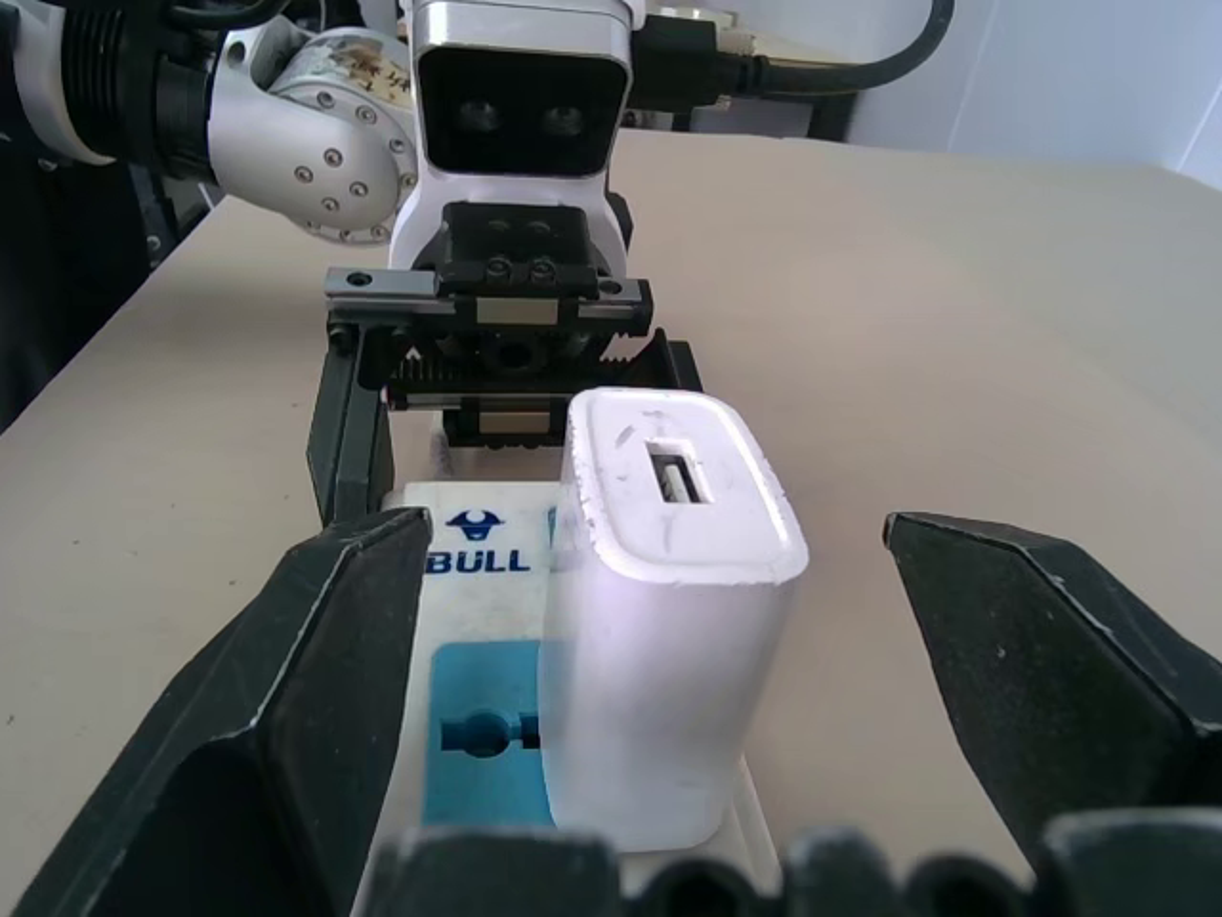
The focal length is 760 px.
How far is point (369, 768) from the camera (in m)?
0.076
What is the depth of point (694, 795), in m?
0.096
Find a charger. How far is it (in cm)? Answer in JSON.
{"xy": [669, 612], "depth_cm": 8.4}
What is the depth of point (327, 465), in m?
0.156
